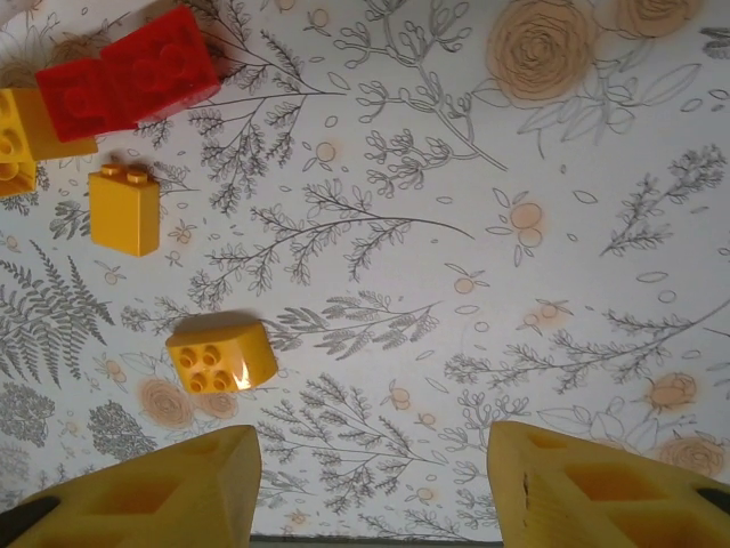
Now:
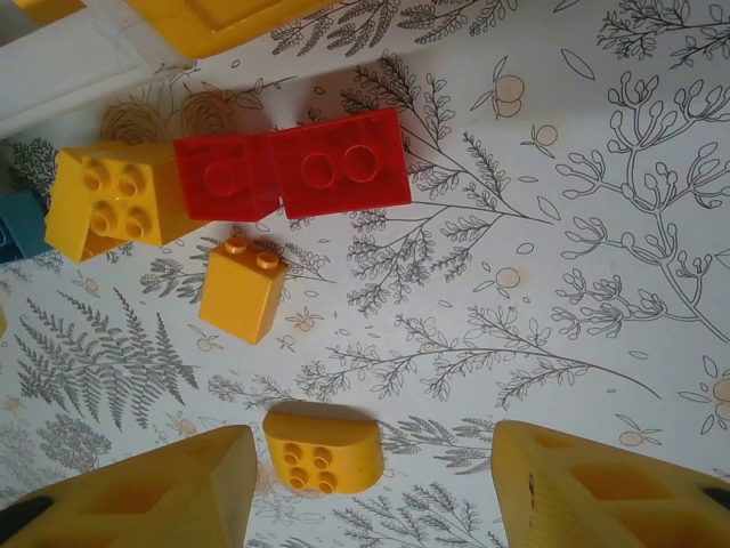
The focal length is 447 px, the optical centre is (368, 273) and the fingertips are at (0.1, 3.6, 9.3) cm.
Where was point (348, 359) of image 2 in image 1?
[224, 262]
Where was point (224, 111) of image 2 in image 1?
[84, 54]
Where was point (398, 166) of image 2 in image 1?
[199, 54]
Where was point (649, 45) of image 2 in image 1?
out of view
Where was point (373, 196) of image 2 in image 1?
[188, 87]
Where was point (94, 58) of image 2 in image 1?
out of view
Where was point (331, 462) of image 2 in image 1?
[219, 359]
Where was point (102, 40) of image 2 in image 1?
out of view
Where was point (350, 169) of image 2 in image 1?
[167, 68]
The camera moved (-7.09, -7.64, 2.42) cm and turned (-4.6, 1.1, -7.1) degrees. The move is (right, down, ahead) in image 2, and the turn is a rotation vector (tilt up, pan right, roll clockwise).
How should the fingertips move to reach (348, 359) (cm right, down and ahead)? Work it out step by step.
Same point in image 1: (224, 262)
Lens distortion: small
Without the rotation = (224, 262) rotated by (4.6, -1.1, 7.1) degrees = (218, 207)
Disparity in y = 207 − 359 = -152 px
Pixels from centre = 207 − 273 = -66 px
Depth = (focal length × move down − pixels from centre × move ahead) / disparity = (447 × (-7.64) − (-66) × 2.42) / (-152) = (-3415.08 − (-159.72)) / (-152) = -3255.36 / (-152) = 21.4 cm
Right of the camera = (x − centre x) × depth / focal length = (348 − 368) × 21.4 / 447 = -1.0 cm
Down from the camera = (y − centre y) × depth / focal length = (359 − 273) × 21.4 / 447 = 4.1 cm
From the fingertips = (right, down, depth) − fingertips = (-1.0, 4.1, 21.4) − (0.1, 3.6, 9.3) = (-1.1, 0.5, 12.1) cm
Is that point where the fingertips would close? no
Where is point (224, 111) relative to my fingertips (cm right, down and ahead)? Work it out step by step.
Same point in image 1: (84, 54)
Lens distortion: small
Without the rotation = (84, 54) rotated by (4.6, -1.1, 7.1) degrees = (91, -32)
Disparity in y = -32 − 111 = -143 px
Pixels from centre = -32 − 273 = -305 px
Depth = (focal length × move down − pixels from centre × move ahead) / disparity = (447 × (-7.64) − (-305) × 2.42) / (-143) = (-3415.08 − (-738.1)) / (-143) = -2676.98 / (-143) = 18.7 cm
Right of the camera = (x − centre x) × depth / focal length = (224 − 368) × 18.7 / 447 = -6.0 cm
Down from the camera = (y − centre y) × depth / focal length = (111 − 273) × 18.7 / 447 = -6.8 cm
From the fingertips = (right, down, depth) − fingertips = (-6.0, -6.8, 18.7) − (0.1, 3.6, 9.3) = (-6.1, -10.4, 9.4) cm
Is that point where the fingertips would close? no
